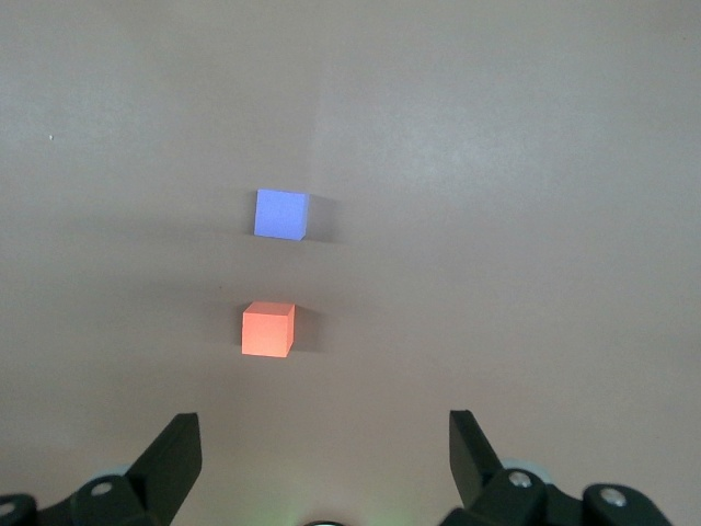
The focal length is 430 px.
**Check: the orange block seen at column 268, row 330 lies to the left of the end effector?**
Yes

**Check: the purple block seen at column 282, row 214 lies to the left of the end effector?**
Yes

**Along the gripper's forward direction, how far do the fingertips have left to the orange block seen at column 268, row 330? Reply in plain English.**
The remaining forward travel before the fingers are even with the orange block seen at column 268, row 330 is 0.406 metres.

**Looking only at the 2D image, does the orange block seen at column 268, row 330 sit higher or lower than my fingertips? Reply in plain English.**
The orange block seen at column 268, row 330 is higher in the 2D image.

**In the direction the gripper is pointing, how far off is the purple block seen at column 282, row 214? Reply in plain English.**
Only counting the approach direction, the purple block seen at column 282, row 214 is forward of the fingertip plane by 0.388 metres.

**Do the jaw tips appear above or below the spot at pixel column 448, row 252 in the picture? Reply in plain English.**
The jaw tips appear below the spot at pixel column 448, row 252 in the picture.

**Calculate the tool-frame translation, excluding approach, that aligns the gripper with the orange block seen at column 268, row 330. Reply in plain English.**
The in-plane displacement from the gripper axis to the orange block seen at column 268, row 330 amounts to 0.100 metres left and 0.076 metres down.

